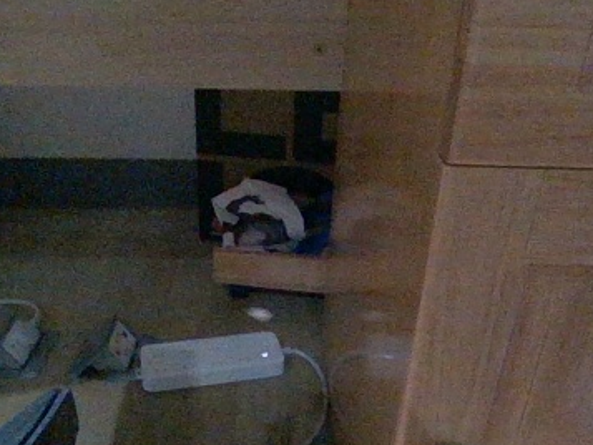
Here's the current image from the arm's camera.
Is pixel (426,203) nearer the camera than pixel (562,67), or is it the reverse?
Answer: pixel (562,67)
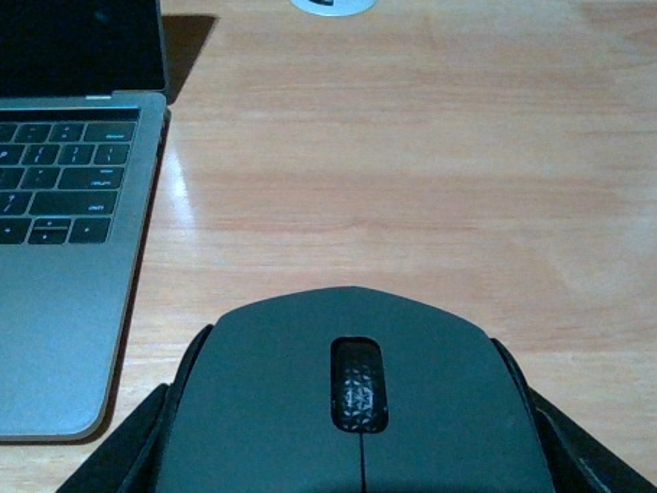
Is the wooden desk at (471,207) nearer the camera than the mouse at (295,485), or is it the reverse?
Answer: the mouse
